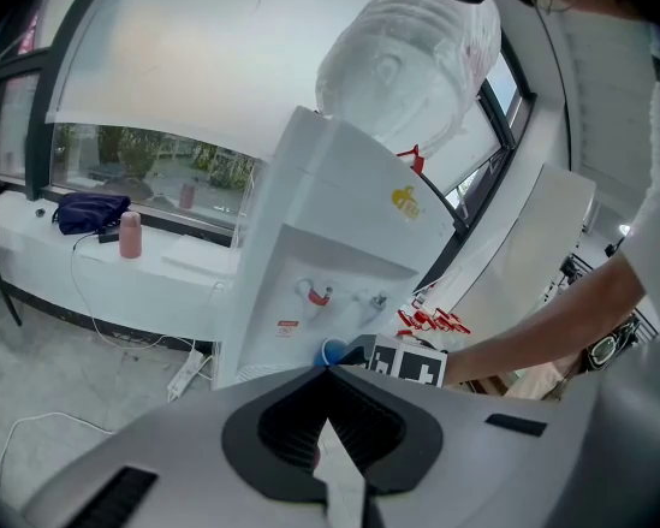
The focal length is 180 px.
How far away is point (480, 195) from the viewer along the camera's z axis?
1149 millimetres

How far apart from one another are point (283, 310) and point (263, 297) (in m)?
0.041

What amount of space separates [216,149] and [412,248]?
814 mm

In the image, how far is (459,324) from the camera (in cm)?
103.4

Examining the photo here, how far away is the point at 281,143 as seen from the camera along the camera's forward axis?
12.0cm

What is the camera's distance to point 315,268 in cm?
23.7

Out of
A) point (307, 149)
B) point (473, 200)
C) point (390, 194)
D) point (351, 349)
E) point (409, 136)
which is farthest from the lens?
point (473, 200)

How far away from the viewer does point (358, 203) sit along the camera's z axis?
16.6 centimetres

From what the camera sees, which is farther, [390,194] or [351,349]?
[351,349]

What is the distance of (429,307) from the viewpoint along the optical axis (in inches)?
41.56

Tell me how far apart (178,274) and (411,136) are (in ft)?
2.161

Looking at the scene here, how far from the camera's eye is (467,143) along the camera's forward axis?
3.214ft

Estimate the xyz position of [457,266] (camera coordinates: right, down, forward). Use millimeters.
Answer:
(982, 8, 1228)

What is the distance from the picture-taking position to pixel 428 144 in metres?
0.223

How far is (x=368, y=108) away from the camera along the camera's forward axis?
18.6 centimetres

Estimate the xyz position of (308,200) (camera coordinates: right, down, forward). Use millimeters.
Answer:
(-18, -54, 148)

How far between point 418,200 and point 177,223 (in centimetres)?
83.7

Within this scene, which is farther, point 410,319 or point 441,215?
point 410,319

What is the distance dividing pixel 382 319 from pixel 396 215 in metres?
0.230

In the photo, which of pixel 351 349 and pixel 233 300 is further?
pixel 351 349

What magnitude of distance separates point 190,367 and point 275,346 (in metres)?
0.521

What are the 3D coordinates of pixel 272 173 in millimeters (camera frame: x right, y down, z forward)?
(-44, -69, 129)

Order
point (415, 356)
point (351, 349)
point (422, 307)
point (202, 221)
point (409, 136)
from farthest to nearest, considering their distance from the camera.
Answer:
point (422, 307) > point (202, 221) > point (351, 349) > point (409, 136) > point (415, 356)
